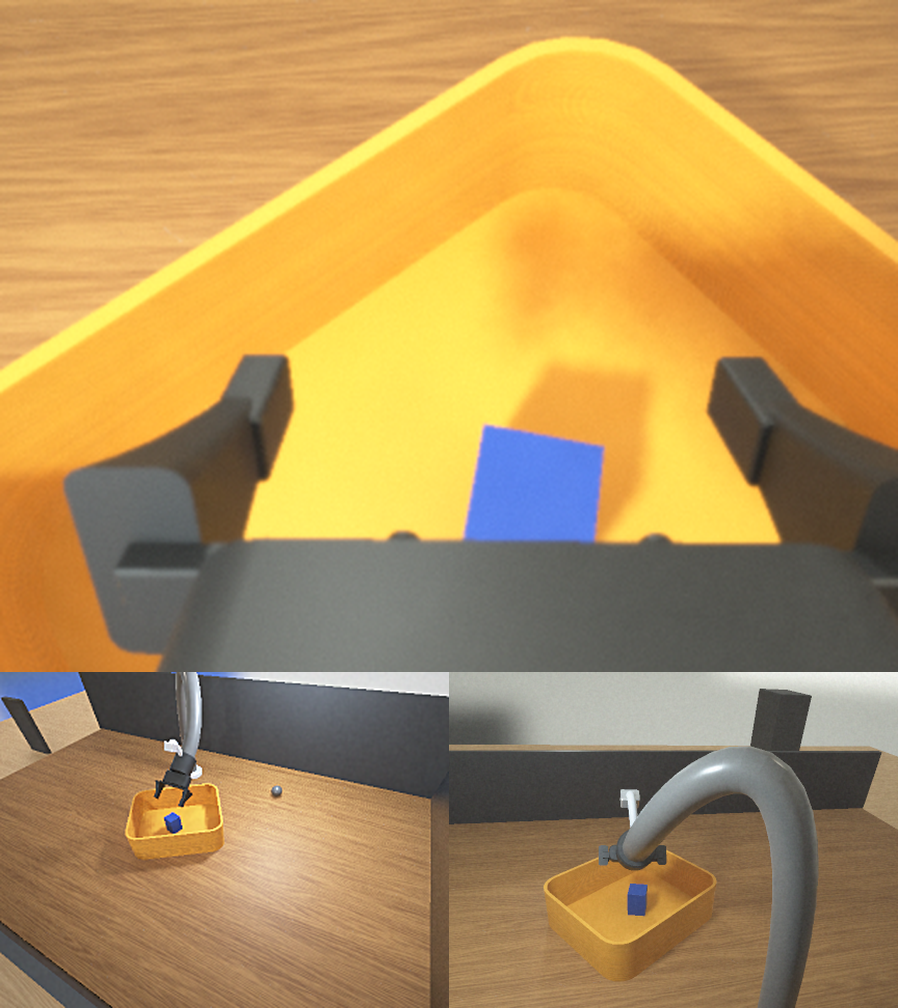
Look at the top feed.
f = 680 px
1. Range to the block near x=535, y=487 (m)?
0.212m
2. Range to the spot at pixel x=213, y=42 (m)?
0.370m
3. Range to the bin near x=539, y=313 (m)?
0.296m
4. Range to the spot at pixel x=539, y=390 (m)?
0.283m
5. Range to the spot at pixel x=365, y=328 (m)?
0.296m
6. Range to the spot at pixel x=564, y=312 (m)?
0.296m
